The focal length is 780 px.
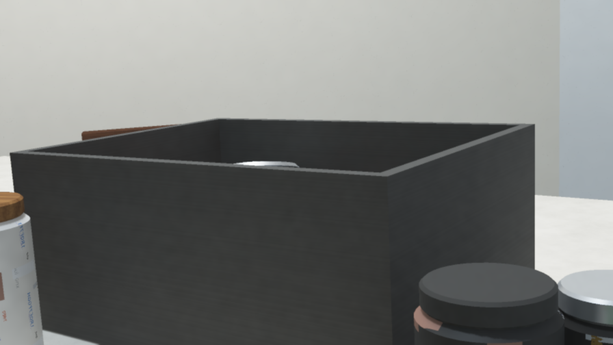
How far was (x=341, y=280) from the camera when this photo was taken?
0.55 metres

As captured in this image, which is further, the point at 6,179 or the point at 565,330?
the point at 6,179

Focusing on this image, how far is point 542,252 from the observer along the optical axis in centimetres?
93.0

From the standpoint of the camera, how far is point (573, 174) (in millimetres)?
2085

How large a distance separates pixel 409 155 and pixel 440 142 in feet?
0.13

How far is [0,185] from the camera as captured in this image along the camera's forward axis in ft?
5.24

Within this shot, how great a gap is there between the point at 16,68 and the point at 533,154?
7.381 feet

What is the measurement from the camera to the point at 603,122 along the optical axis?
79.45 inches

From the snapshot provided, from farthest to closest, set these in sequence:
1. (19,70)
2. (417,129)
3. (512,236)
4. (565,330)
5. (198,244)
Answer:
(19,70) > (417,129) > (512,236) > (198,244) > (565,330)

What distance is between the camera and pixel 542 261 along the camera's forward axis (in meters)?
0.89

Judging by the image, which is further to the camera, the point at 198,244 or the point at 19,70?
the point at 19,70

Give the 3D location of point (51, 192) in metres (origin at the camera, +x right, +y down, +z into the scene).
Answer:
(-0.231, 0.018, 0.709)

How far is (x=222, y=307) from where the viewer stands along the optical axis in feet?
2.01

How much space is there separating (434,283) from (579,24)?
5.764ft

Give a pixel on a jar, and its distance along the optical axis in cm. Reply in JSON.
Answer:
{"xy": [488, 307], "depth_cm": 39.8}

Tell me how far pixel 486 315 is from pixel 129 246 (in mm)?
357

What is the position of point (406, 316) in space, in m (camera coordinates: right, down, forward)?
(0.070, 0.100, 0.546)

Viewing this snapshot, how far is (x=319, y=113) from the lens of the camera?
116.07 inches
